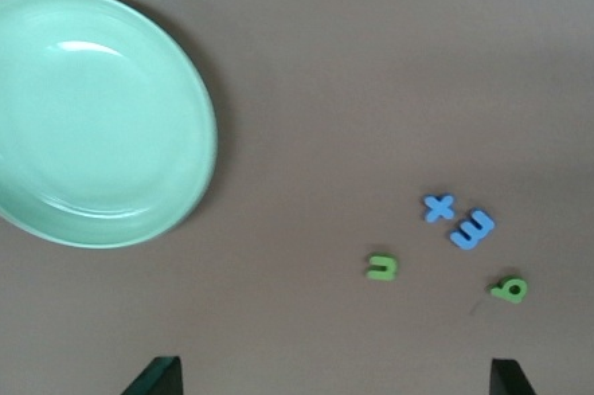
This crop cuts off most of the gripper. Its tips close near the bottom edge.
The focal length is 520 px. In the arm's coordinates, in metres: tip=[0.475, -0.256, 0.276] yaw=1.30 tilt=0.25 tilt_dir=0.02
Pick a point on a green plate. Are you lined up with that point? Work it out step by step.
Green plate: at (75, 118)
Going straight down, the gripper lands at: (330, 156)
Error right in the picture ≈ -0.198 m
Error up in the picture ≈ 0.040 m
Picture right, in the arm's axes = (cos(yaw), sin(yaw)) = (cos(1.30), sin(1.30)) = (0.267, 0.964)
Picture up, in the arm's axes = (-sin(yaw), cos(yaw)) = (-0.964, 0.267)
Move = error right × picture right + error up × picture up = -0.198 × (0.267, 0.964) + 0.040 × (-0.964, 0.267) = (-0.091, -0.180) m
Goal = tip + move = (0.475, -0.256) + (-0.091, -0.180) = (0.384, -0.436) m
Length of the move = √((-0.091)² + (-0.180)²) = 0.202 m
Lined up (within 0.02 m)? 0.202 ≥ 0.02, so no
